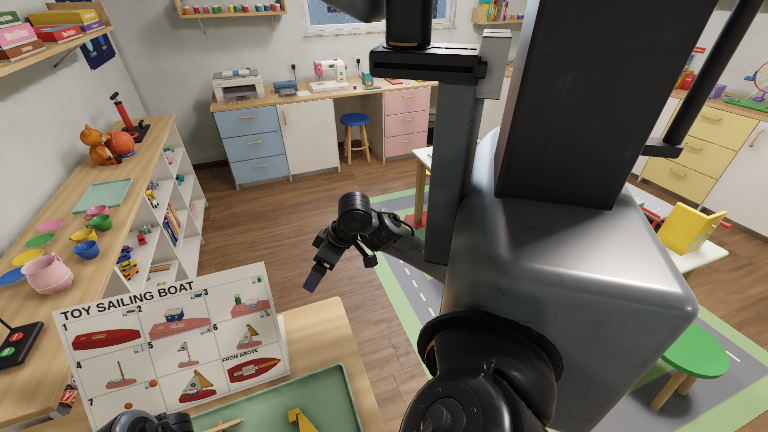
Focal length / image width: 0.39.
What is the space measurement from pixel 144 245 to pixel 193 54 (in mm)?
2026

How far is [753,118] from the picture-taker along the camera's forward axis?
2.21m

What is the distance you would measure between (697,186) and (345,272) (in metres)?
2.90

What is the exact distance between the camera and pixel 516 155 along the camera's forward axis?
29.5 centimetres

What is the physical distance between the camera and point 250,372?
785 millimetres

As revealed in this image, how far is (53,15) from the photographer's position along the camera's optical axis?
1.57 meters

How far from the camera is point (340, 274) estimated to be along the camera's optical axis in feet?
6.95

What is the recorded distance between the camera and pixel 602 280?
0.767 ft

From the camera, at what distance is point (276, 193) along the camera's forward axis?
292.6 centimetres

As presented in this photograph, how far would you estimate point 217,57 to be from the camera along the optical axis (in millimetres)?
2829

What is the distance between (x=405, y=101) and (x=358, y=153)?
0.82m

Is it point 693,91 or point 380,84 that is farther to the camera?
point 380,84

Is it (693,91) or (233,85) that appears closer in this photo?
(693,91)

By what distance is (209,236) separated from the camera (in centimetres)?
244.3

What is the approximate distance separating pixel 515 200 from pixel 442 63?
148mm

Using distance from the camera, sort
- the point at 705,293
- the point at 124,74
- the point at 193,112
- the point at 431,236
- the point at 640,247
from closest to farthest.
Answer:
1. the point at 640,247
2. the point at 431,236
3. the point at 705,293
4. the point at 124,74
5. the point at 193,112

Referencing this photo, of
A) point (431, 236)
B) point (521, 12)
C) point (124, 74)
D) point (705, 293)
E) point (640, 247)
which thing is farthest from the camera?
point (521, 12)

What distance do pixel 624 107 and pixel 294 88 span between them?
298.6 cm

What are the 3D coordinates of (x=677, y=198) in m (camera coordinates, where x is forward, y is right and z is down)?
(2.788, 2.559, -0.153)

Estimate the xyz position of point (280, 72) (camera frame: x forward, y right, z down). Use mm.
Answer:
(3073, -995, -1379)

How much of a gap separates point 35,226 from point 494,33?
1774mm

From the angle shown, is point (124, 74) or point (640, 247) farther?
point (124, 74)

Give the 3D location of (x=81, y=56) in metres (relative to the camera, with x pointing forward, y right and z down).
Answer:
(1.995, -1.887, -0.995)
